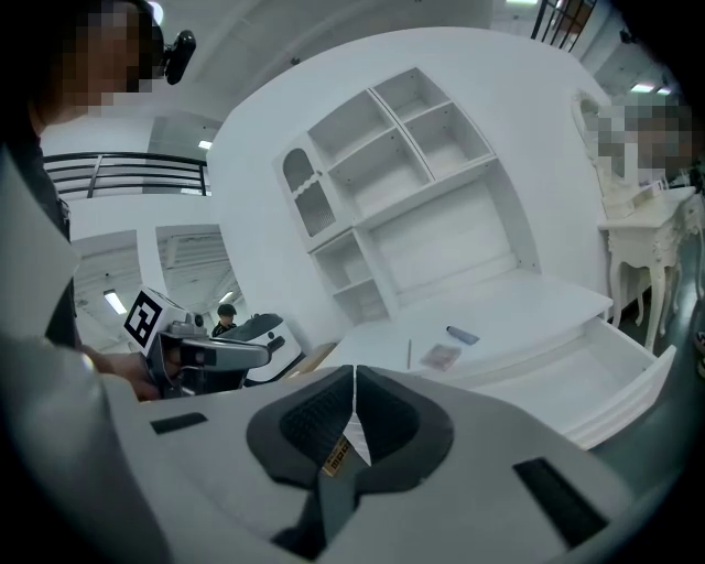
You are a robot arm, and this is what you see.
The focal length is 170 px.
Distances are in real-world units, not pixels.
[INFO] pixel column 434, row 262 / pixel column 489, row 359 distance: 643 mm
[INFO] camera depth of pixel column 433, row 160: 735 mm
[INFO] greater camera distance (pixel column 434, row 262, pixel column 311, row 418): pixel column 434, row 262
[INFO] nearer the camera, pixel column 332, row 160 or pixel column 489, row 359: pixel column 489, row 359
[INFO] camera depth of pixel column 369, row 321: 977 mm
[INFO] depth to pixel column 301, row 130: 1005 mm
